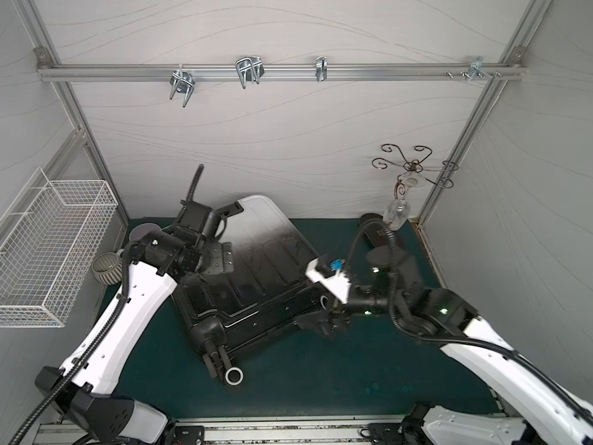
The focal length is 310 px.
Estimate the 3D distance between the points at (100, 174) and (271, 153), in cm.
58.4
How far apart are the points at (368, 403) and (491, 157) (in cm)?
79.5
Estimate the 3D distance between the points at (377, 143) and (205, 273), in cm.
74.9
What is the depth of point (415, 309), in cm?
48.6
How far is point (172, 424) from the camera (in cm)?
66.5
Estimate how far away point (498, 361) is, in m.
0.430
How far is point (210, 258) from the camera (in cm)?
62.4
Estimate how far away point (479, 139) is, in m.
0.964
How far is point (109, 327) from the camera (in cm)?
41.8
